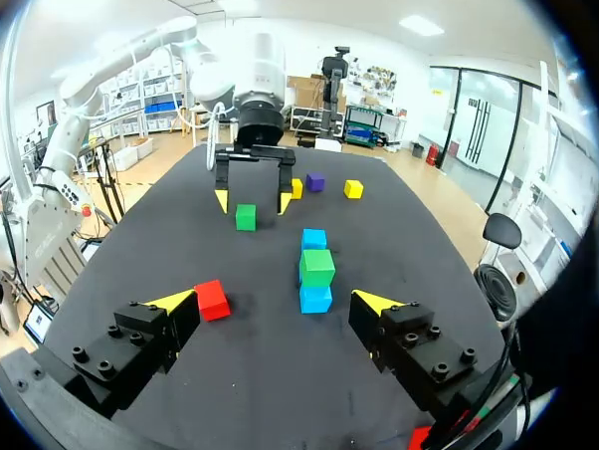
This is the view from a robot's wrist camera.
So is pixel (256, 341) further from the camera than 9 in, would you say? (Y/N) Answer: N
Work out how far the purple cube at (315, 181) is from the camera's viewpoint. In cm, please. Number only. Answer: 44.4
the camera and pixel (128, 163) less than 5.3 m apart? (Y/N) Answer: Y
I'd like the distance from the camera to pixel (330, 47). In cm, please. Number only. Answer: 310.3
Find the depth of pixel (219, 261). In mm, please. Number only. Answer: 268
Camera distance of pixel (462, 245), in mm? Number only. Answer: 1660
